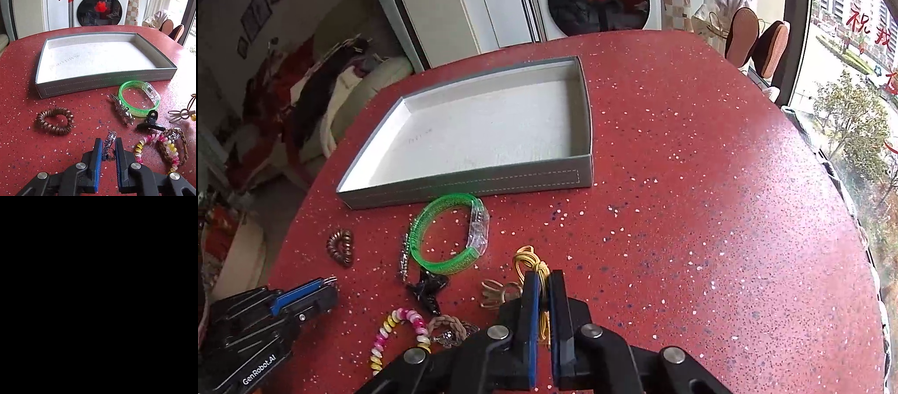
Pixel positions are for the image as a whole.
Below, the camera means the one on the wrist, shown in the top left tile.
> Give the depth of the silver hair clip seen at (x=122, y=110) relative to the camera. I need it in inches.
7.3 in.
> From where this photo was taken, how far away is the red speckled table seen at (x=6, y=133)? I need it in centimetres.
16.4 cm.
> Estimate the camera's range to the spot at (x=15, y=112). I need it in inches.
7.5 in.
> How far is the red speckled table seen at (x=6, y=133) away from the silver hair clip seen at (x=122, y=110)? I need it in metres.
0.197 m.
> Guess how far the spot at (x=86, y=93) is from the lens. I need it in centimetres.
22.3 cm.
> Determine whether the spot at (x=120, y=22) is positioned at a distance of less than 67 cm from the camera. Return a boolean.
False
